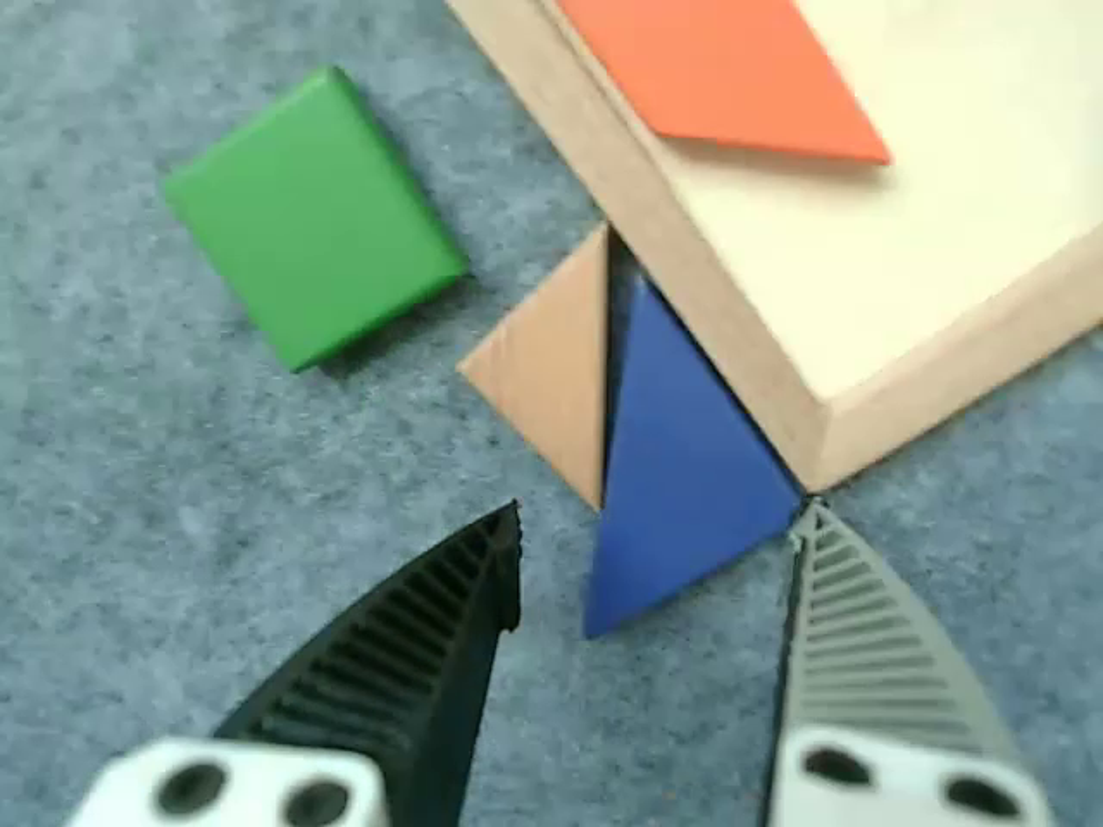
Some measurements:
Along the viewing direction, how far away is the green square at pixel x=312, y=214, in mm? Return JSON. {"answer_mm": 121}
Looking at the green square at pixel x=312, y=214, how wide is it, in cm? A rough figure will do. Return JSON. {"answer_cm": 3}
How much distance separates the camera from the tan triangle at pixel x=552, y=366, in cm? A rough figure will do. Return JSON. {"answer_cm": 13}
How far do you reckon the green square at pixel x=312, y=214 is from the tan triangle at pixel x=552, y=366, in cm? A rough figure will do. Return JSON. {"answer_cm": 4}
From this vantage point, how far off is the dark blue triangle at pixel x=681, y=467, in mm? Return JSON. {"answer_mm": 129}
